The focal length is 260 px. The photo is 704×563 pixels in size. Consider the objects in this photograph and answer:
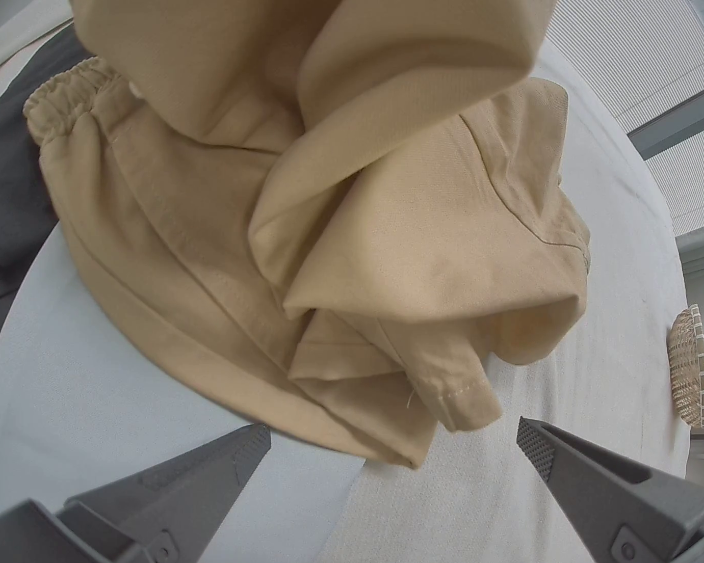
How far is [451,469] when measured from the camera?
12.3 centimetres

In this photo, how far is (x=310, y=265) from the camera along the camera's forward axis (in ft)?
0.274

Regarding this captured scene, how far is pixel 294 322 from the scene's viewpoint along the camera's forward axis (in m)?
0.100

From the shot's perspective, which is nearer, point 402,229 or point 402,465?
point 402,229

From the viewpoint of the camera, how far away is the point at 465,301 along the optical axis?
76 millimetres

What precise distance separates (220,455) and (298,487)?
0.043m

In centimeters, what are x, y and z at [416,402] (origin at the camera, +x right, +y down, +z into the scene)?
(2.8, 5.3, 10.7)

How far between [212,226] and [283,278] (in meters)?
0.031

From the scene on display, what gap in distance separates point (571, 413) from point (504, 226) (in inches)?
7.75

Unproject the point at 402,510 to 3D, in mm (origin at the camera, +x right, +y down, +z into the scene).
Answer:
(23, 121, 109)

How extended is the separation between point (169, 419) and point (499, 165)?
163 mm

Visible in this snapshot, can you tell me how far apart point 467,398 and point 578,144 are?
46.4 centimetres

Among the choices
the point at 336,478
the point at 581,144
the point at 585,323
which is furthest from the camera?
the point at 581,144

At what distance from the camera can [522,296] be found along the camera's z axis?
0.255 feet

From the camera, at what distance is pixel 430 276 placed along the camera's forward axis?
77 millimetres

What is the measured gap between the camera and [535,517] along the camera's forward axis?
0.421 ft

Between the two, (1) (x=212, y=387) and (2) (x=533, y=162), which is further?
(2) (x=533, y=162)

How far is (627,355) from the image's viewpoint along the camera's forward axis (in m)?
0.223

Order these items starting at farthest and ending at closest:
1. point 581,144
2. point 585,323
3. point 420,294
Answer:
point 581,144 > point 585,323 > point 420,294

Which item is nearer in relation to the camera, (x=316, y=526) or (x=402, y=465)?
(x=316, y=526)

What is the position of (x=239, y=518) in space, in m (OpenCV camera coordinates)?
(-0.045, 0.086, 0.073)

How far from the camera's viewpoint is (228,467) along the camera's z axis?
0.216 ft

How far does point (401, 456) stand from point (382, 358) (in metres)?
0.056
